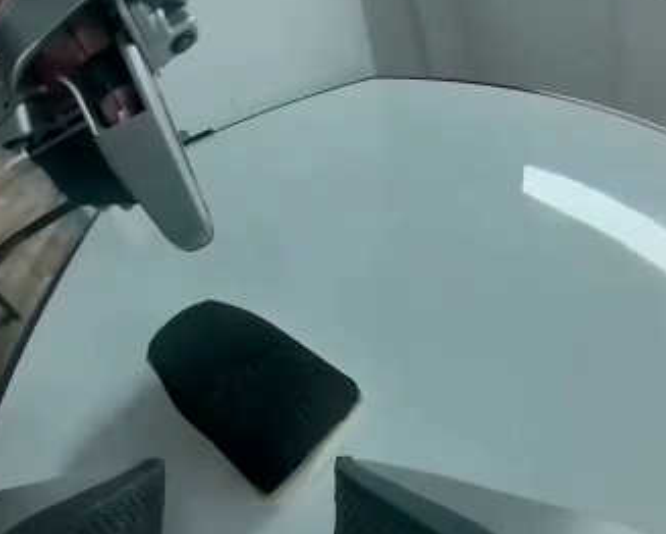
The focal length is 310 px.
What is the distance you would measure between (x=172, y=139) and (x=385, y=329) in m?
0.14

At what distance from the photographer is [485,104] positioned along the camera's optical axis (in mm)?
493

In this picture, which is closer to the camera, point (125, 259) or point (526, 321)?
point (526, 321)

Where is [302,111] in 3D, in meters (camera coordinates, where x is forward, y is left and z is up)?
(0.752, 0.063, 0.394)

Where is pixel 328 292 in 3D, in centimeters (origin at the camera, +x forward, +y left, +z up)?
(19.5, 0.2, -1.6)

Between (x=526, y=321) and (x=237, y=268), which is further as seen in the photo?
(x=237, y=268)

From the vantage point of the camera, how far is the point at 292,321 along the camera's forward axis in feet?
0.59

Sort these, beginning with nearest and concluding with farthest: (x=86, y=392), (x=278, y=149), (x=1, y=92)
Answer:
(x=1, y=92), (x=86, y=392), (x=278, y=149)

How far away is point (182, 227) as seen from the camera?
0.14 metres

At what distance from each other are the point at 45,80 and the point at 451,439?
23.6 cm

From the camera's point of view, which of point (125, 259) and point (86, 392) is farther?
point (125, 259)

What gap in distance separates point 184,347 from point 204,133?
0.89 meters

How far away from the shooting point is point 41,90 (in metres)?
0.09

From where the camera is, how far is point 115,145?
0.11 metres

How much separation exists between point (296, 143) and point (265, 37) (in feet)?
5.65

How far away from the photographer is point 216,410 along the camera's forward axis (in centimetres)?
9.9

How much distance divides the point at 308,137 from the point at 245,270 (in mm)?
359

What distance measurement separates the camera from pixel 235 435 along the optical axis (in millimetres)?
93

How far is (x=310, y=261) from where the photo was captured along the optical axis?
0.23m

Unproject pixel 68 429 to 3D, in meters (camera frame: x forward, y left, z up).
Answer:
(0.129, 0.161, -0.101)

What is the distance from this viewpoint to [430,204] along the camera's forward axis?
0.26m

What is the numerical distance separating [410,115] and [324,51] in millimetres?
1803

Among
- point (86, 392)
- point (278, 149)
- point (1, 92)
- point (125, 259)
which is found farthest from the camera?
point (278, 149)
